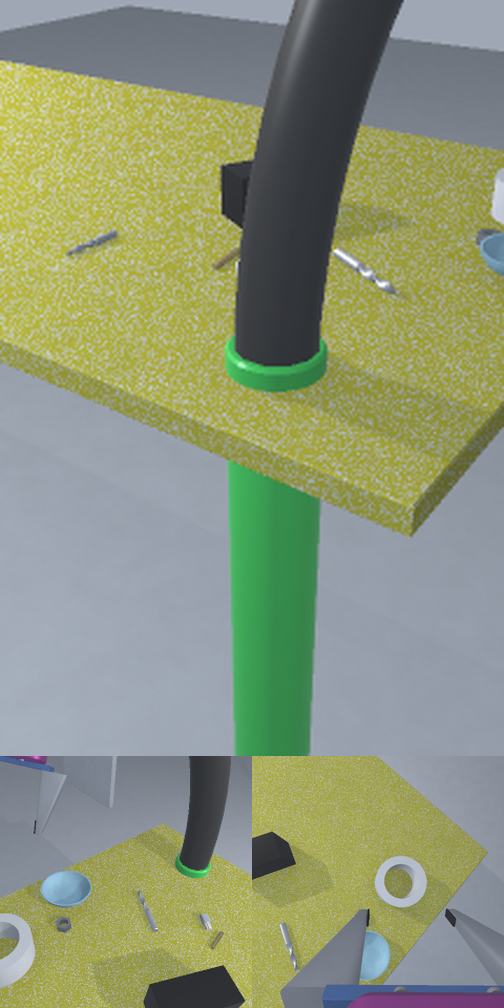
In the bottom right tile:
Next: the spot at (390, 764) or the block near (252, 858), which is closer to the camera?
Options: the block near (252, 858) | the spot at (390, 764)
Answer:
the block near (252, 858)
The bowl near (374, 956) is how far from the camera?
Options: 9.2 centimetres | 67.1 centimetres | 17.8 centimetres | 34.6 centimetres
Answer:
34.6 centimetres
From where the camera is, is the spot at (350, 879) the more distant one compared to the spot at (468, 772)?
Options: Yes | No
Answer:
No
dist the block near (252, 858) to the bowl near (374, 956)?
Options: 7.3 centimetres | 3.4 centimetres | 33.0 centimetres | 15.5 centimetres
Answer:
33.0 centimetres
